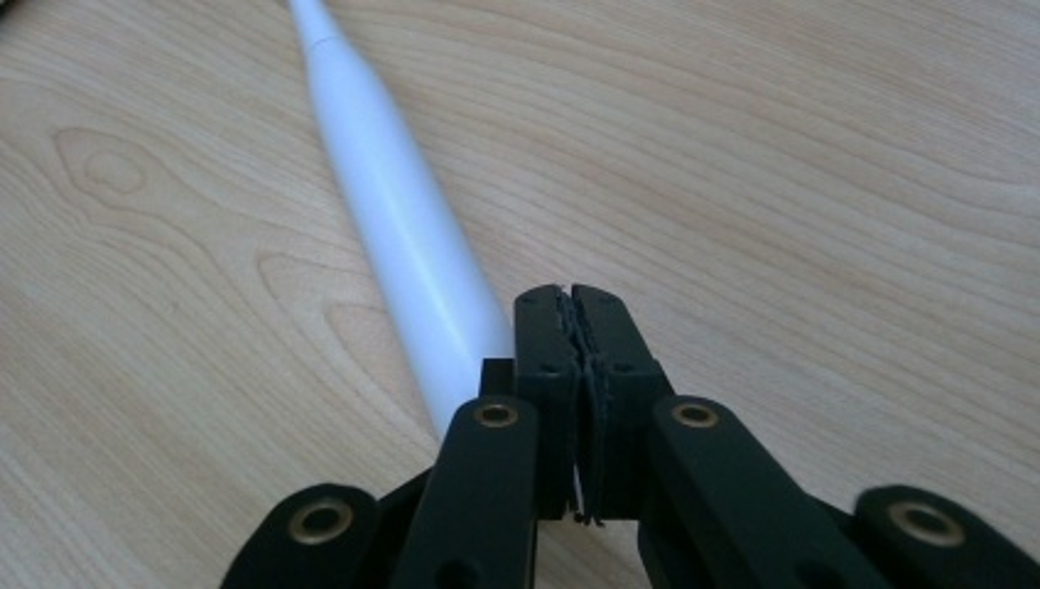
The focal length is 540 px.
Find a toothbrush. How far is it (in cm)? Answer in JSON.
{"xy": [442, 303], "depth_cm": 10.9}
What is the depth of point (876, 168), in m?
0.150
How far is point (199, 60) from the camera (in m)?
0.190
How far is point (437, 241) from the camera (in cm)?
13.5
